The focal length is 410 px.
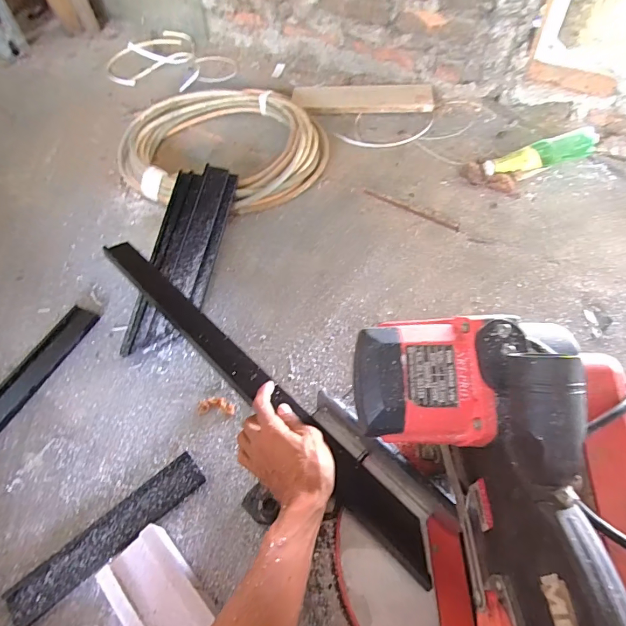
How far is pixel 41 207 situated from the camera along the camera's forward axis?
2.685ft

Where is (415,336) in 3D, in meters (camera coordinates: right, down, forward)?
(0.084, 0.020, 0.339)

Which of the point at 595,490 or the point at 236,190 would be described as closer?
the point at 595,490

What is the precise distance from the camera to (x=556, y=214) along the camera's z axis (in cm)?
79.5

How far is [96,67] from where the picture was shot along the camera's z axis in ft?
3.818

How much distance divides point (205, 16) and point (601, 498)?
1.420 meters

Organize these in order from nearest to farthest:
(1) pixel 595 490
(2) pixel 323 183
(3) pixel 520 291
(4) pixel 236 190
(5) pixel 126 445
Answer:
(1) pixel 595 490, (5) pixel 126 445, (3) pixel 520 291, (4) pixel 236 190, (2) pixel 323 183

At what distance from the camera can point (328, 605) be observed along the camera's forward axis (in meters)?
0.427

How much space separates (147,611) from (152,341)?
345 millimetres

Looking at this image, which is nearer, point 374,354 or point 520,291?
point 374,354

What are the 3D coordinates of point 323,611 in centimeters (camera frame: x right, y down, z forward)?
(1.1, 30.8, 42.5)

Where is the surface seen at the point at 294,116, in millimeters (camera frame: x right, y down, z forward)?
(-41, -444, 931)

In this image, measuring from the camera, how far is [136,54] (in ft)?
3.758

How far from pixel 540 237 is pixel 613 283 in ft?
0.457

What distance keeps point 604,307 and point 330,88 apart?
798mm

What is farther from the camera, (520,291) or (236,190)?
(236,190)

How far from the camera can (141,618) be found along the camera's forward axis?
43.6 centimetres

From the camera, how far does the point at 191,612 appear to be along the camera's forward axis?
1.414 ft

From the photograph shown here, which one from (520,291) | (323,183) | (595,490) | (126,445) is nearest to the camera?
(595,490)

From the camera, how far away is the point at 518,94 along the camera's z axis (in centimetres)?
97.1

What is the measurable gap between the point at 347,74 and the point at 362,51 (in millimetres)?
63

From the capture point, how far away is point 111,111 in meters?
1.064

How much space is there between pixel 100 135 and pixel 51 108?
0.494ft
